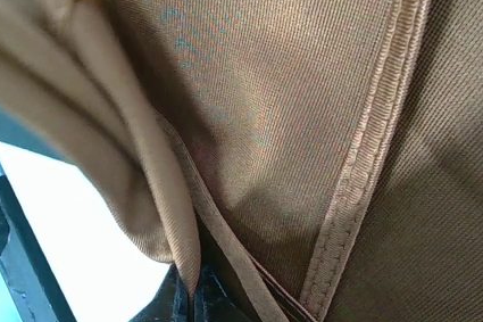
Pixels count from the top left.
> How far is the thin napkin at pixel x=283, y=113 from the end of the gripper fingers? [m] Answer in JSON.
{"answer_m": 0.059}
